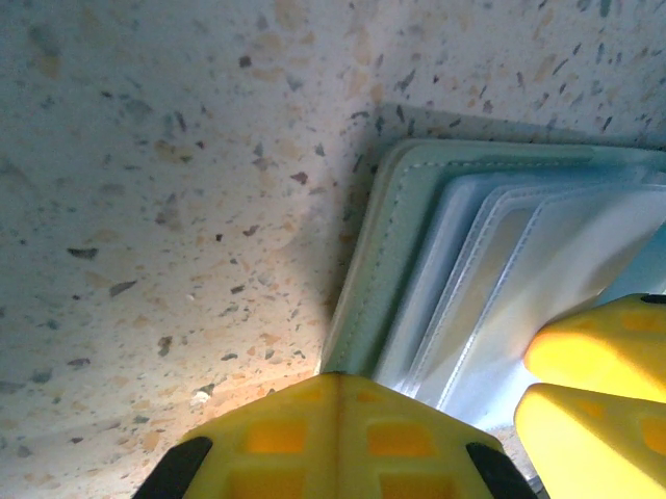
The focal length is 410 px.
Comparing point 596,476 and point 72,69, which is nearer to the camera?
point 72,69

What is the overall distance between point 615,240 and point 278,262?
10.0cm

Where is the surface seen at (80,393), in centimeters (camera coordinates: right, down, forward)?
(-4.0, 2.3, 6.4)

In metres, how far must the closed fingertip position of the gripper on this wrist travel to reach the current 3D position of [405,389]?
0.018

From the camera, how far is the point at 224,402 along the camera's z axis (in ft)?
0.269

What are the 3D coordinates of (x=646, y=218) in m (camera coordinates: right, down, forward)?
(0.093, -0.009, 0.119)

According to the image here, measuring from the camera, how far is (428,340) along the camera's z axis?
91mm

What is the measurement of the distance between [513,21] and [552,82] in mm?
18

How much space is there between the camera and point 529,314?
0.110 metres

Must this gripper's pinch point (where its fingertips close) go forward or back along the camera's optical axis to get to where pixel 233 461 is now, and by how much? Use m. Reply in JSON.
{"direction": "back", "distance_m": 0.035}

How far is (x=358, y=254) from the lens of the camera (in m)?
0.073

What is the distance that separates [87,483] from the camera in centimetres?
7.6

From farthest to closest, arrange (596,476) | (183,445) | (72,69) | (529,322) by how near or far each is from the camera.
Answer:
(529,322) → (596,476) → (183,445) → (72,69)

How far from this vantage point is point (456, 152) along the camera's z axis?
0.230 feet

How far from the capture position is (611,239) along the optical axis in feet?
0.367

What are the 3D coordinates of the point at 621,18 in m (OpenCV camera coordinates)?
(0.054, -0.043, 0.075)

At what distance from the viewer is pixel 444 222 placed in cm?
7.4

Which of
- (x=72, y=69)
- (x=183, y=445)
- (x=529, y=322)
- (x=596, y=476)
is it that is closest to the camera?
(x=72, y=69)

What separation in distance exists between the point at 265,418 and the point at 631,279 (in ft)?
0.467

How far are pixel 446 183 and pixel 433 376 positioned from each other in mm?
53

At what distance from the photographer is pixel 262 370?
3.23 inches

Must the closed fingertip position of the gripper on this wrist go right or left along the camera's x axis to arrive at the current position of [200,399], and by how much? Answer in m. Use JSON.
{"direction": "left", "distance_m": 0.027}

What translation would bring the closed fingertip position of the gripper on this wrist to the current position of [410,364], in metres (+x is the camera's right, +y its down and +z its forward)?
(0.017, -0.007, 0.003)

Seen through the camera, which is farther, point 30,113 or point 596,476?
point 596,476

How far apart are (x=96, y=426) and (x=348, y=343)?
48mm

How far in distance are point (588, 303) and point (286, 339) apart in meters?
0.106

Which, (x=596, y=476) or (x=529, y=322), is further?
(x=529, y=322)
